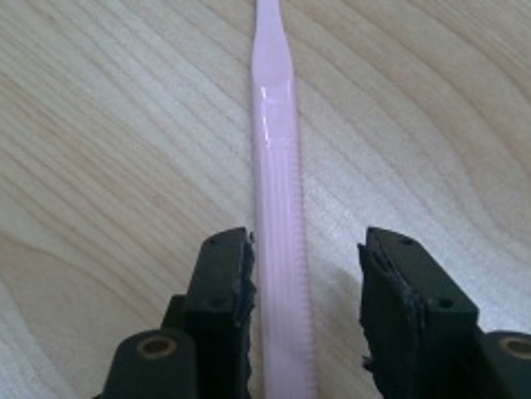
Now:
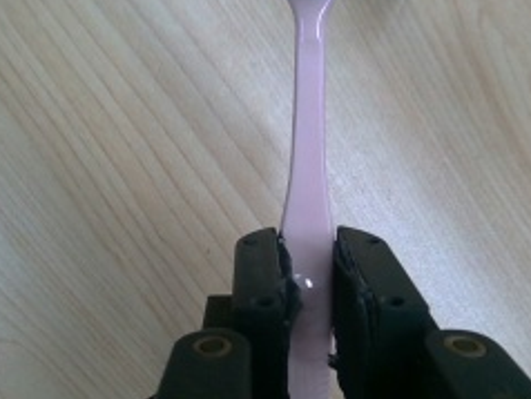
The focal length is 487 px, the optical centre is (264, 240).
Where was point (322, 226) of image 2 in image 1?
moved
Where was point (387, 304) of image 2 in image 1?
on the gripper
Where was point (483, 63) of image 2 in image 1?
out of view
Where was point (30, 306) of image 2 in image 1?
out of view
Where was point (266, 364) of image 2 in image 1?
on the gripper
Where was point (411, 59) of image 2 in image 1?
out of view
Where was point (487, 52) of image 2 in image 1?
out of view
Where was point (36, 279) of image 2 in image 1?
out of view
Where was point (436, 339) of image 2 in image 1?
on the gripper
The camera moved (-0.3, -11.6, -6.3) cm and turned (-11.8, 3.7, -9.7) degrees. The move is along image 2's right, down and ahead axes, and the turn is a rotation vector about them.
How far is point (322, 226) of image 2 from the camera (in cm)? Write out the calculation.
Match in image 1: it moved, so can't triangulate
Depth ≈ 10.1 cm
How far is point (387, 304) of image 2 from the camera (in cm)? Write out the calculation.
Match in image 1: it moves with the camera, so can't triangulate
Depth ≈ 7.8 cm
